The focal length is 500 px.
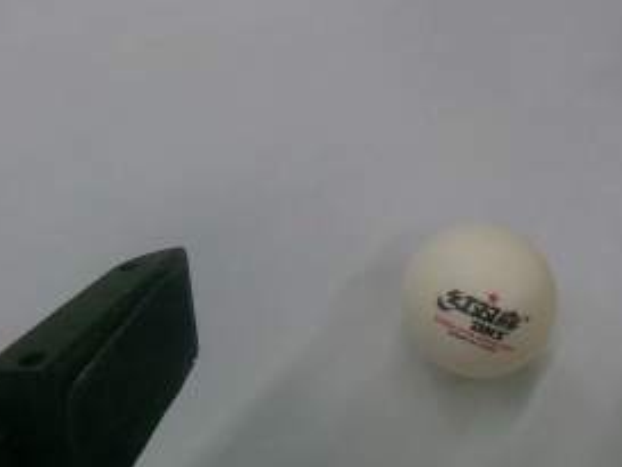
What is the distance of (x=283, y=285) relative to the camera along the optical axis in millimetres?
154

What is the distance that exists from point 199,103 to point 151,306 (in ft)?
0.493

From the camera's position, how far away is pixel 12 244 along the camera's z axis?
0.536 ft

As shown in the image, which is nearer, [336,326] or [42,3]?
[336,326]

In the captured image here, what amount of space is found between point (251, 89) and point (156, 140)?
4.8 cm

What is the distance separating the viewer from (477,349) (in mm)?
109

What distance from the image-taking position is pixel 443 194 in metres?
0.180

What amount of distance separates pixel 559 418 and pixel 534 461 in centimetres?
1.5

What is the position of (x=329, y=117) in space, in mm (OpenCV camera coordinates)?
(8, -48, 207)

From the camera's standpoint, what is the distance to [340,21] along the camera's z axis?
0.850ft

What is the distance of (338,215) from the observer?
0.173 meters

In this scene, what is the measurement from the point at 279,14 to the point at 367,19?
47 millimetres

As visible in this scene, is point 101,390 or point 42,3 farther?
point 42,3

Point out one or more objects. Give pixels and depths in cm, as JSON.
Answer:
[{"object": "small white plastic ball", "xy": [479, 299], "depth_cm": 10.7}]

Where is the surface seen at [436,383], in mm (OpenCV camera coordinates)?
(35, 42, 134)

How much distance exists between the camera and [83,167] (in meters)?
0.186

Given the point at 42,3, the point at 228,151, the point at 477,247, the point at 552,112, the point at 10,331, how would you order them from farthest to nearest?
the point at 42,3
the point at 552,112
the point at 228,151
the point at 10,331
the point at 477,247

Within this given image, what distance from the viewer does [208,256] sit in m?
0.161
